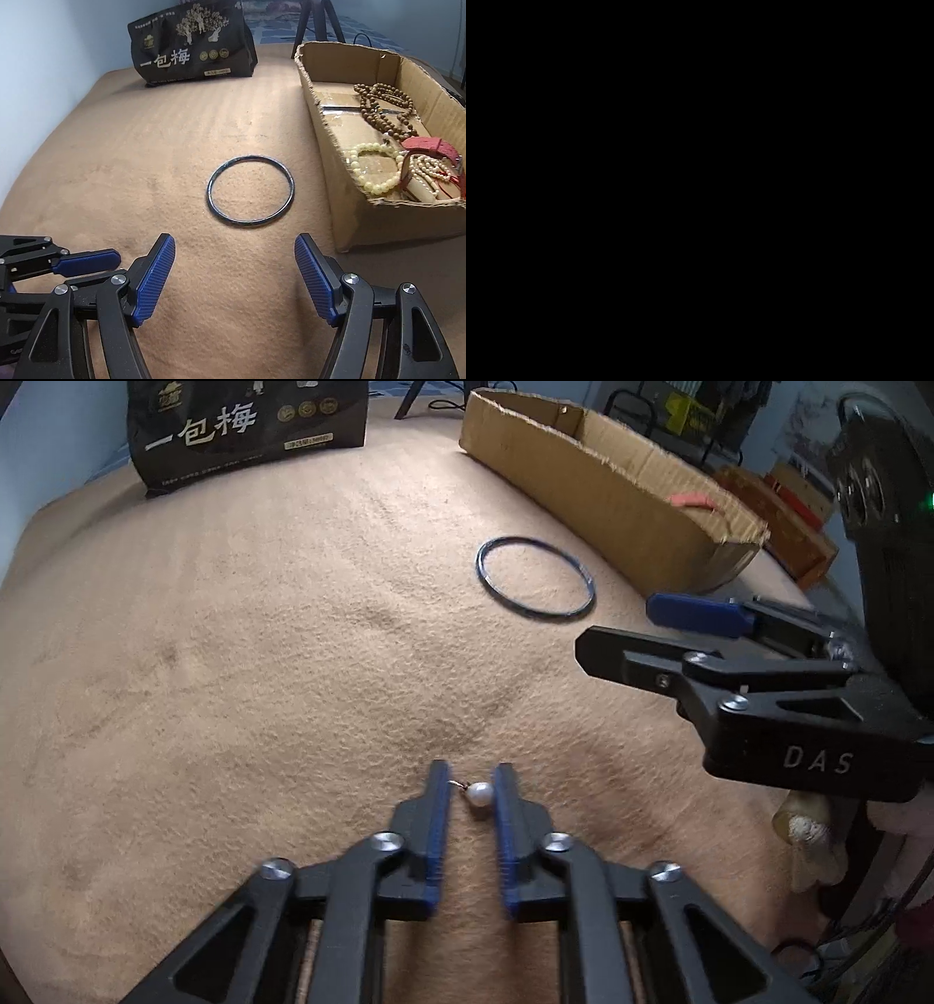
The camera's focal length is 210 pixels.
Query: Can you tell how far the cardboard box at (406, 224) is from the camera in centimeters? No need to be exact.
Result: 8
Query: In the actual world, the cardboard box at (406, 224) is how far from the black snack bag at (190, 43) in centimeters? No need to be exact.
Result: 38
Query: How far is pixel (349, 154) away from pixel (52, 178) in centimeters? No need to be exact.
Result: 40
